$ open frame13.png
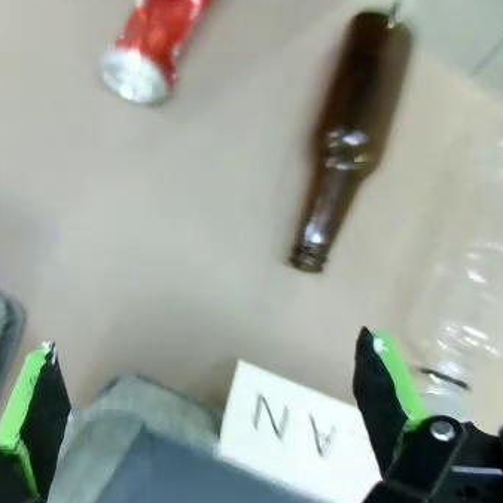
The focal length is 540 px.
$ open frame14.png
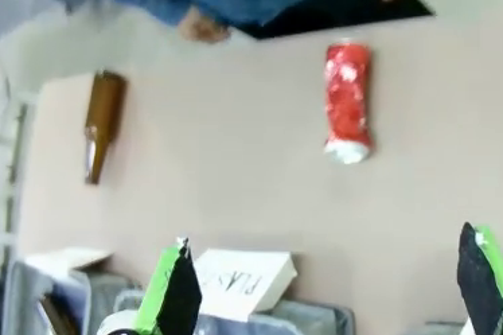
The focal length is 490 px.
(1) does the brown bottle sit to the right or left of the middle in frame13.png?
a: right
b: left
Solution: a
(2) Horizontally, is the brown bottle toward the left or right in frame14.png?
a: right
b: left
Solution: b
